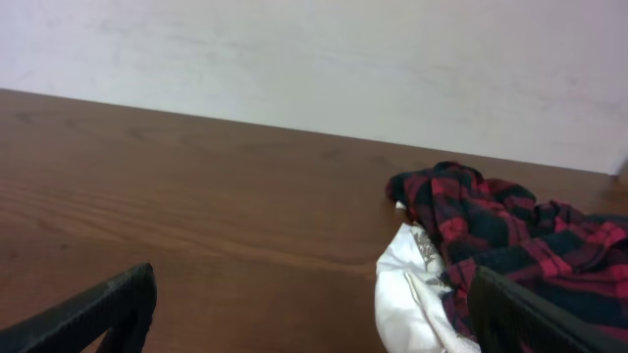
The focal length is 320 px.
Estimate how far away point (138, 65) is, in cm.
58.8
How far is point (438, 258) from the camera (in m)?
0.318
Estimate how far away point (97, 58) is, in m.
0.588
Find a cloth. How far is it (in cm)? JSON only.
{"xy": [415, 328], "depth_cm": 25.6}
